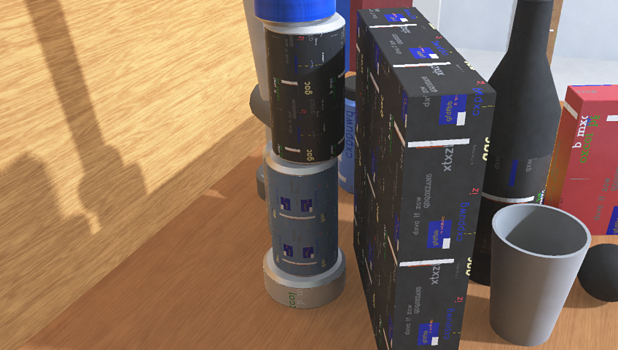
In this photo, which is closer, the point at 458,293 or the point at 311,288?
the point at 458,293

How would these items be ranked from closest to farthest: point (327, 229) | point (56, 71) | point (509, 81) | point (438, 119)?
point (438, 119) → point (509, 81) → point (327, 229) → point (56, 71)

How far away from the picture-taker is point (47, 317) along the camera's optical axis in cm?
81.6

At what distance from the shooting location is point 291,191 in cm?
50.2

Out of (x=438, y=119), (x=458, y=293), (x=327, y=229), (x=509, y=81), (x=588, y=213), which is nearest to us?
(x=438, y=119)

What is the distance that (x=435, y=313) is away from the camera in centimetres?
43.2

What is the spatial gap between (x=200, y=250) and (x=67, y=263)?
0.956ft

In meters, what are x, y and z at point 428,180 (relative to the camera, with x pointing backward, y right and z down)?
(-0.371, 0.078, 0.004)

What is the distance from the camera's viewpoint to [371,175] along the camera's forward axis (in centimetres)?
49.4

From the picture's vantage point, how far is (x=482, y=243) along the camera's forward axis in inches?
22.34

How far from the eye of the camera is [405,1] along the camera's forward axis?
230.8 cm

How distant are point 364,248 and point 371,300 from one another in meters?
0.052

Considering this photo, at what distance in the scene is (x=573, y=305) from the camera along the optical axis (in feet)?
1.843

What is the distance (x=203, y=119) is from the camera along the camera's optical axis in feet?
3.504

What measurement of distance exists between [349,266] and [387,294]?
172 mm

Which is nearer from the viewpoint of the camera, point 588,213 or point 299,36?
point 299,36

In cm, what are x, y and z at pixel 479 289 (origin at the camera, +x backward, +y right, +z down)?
(-58.4, 17.6, 11.8)

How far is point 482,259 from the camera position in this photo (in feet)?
1.891

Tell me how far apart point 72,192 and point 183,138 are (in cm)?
25.5

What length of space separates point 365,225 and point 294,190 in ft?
0.289

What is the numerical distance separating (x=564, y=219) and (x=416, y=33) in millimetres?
216

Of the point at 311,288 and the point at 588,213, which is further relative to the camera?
the point at 588,213

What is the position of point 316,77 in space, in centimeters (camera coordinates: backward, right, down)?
(-45.4, 0.6, -7.8)
